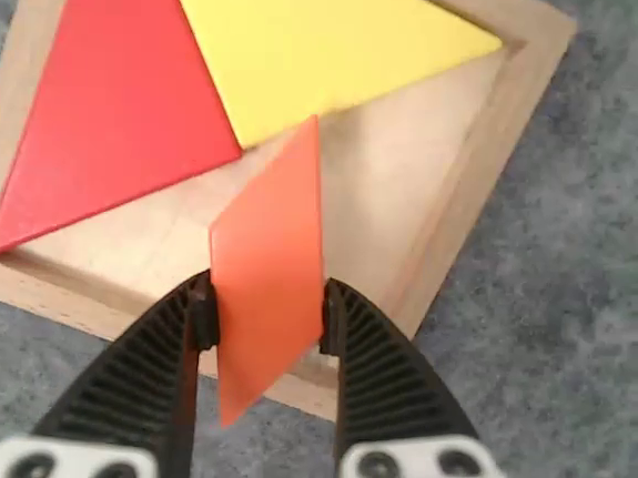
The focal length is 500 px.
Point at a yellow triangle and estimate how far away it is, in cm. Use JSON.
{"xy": [305, 23], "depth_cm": 12.0}
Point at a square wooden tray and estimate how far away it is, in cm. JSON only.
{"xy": [505, 112], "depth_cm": 12.7}
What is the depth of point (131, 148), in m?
0.122
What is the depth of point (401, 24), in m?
0.121
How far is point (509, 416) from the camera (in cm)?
15.2
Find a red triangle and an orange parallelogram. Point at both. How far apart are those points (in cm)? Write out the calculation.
Red triangle: at (111, 101), depth: about 12.0 cm
Orange parallelogram: at (266, 267), depth: about 11.7 cm
Difference in the image plane: about 5.4 cm
Depth difference = 12.0 - 11.7 = 0.3 cm
Total distance = sqrt(difference in the image plane^2 + depth difference^2) = sqrt(5.4^2 + 0.3^2) = 5.4 cm
